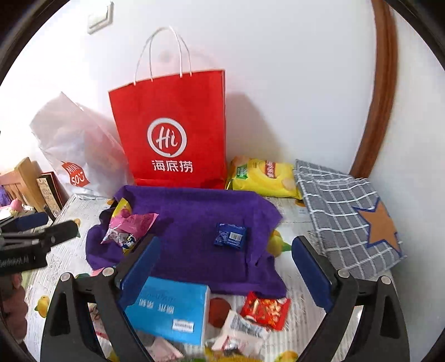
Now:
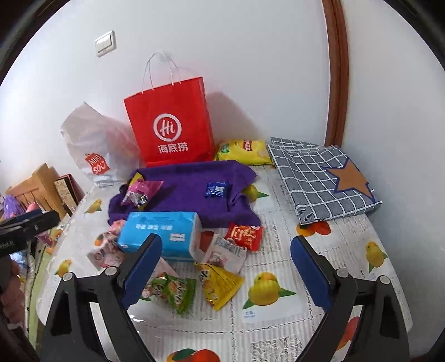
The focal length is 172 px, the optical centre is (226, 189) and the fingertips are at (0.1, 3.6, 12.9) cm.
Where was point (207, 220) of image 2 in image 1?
[219, 286]
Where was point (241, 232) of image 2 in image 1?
[265, 310]
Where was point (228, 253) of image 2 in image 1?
[248, 338]
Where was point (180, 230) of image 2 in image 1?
[186, 315]
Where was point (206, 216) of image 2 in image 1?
[218, 280]
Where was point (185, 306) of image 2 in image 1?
out of view
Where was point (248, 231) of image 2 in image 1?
[273, 308]
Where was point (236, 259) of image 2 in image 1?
[256, 341]
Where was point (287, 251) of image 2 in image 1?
[313, 324]
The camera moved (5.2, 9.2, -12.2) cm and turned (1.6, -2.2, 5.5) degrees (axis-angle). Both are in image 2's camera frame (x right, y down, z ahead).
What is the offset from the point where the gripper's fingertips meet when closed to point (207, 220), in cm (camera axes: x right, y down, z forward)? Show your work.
Same point in image 1: (219, 286)
Lens distortion: too large to triangulate
Depth ~ 34.1 cm
Right of the camera = (x - centre x) * depth / focal length = (207 - 226) * 34.1 / 172 = -3.8 cm
Down from the camera = (y - centre y) * depth / focal length = (220 - 189) * 34.1 / 172 = 6.1 cm
Offset = (right, down, depth) - fingertips = (-3.8, 6.1, 34.1) - (0.1, 3.6, 12.9) = (-3.9, 2.5, 21.2) cm
Between the fingers? no
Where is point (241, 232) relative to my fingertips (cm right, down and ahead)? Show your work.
Same point in image 1: (265, 310)
Lens distortion: too large to triangulate
Depth ~ 31.2 cm
Right of the camera ~ 2.8 cm
Down from the camera ~ 8.1 cm
Offset = (right, down, depth) - fingertips = (2.8, 8.1, 31.2) - (0.1, 3.6, 12.9) = (2.7, 4.5, 18.3) cm
Between the fingers? no
